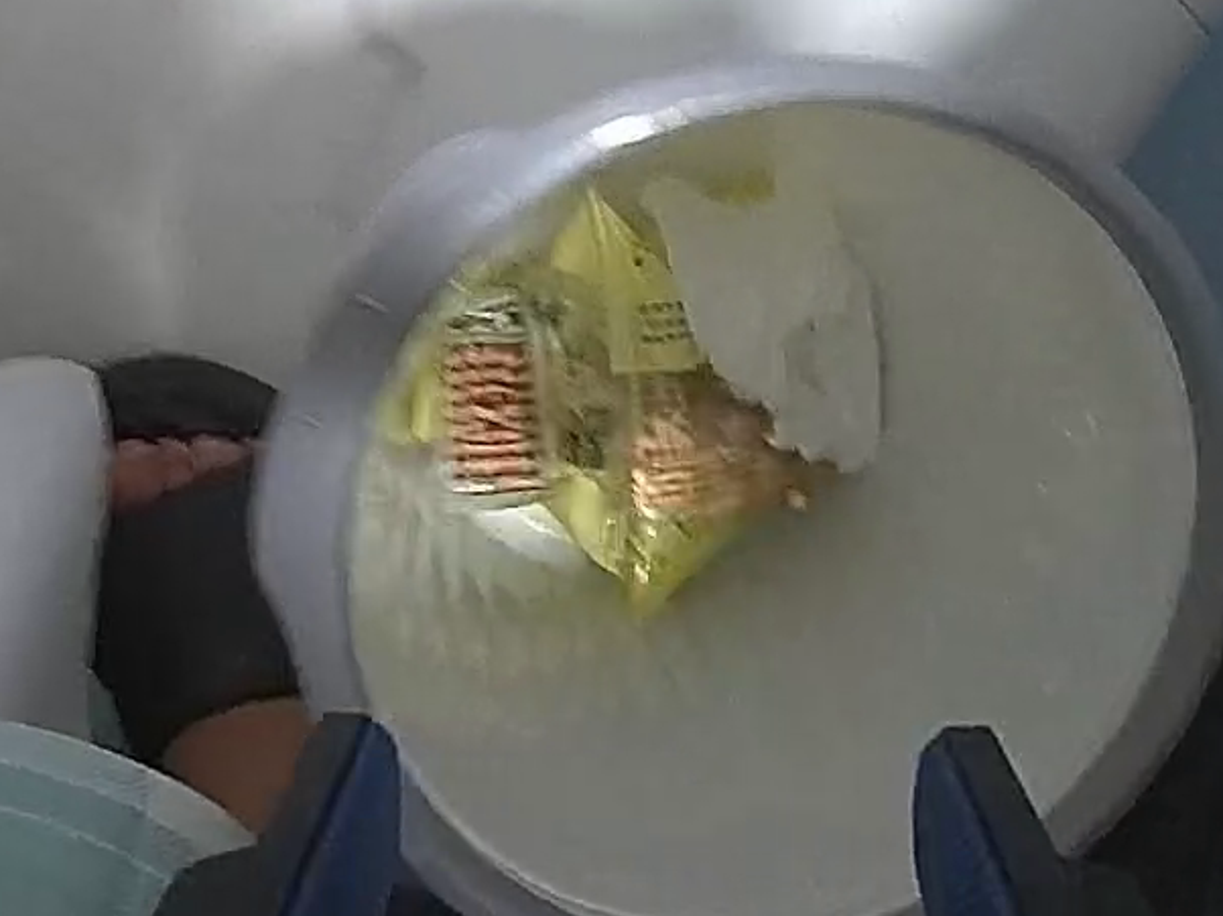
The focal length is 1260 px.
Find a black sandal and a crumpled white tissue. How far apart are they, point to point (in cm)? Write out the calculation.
Black sandal: pixel (194, 527), depth: about 36.3 cm
Crumpled white tissue: pixel (793, 334), depth: about 39.4 cm
Difference in the image plane: about 19.3 cm
Depth difference = 39.4 - 36.3 = 3.1 cm
Distance = sqrt(difference in the image plane^2 + depth difference^2) = sqrt(19.3^2 + 3.1^2) = 19.5 cm
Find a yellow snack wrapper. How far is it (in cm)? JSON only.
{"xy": [586, 405], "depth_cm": 40.2}
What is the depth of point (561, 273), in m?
0.382
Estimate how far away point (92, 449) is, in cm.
34.8
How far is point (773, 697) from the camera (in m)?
0.354
